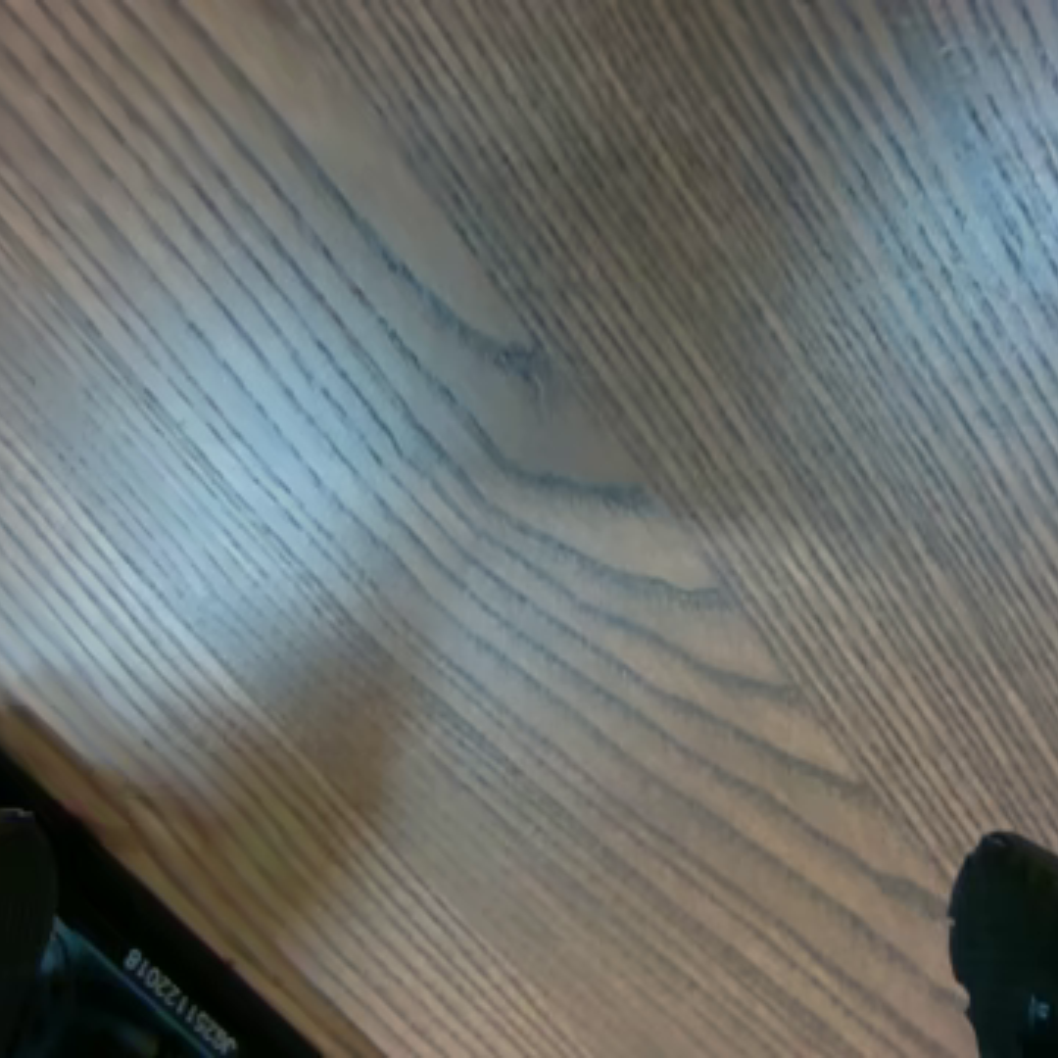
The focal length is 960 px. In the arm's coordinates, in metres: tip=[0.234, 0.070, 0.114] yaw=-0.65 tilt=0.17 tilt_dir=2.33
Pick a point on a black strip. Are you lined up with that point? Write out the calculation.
Black strip: pixel (7, 771)
Where the gripper would land: (604, 452)
Gap right in the picture ≈ -0.174 m
Gap up in the picture ≈ -0.116 m
Picture right, in the arm's axes = (cos(yaw), sin(yaw)) = (cos(-0.65), sin(-0.65)) = (0.796, -0.605)
Picture up, in the arm's axes = (-sin(yaw), cos(yaw)) = (0.605, 0.796)
Move = gap right · picture right + gap up · picture up = -0.174 · (0.796, -0.605) + (-0.116) · (0.605, 0.796) = (-0.209, 0.013) m
Goal = tip + move = (0.234, 0.070) + (-0.209, 0.013) = (0.025, 0.083) m
Distance to move = √((-0.209)² + 0.013²) = 0.209 m
Lined up (within 0.02 m)? 0.209 ≥ 0.02, so no
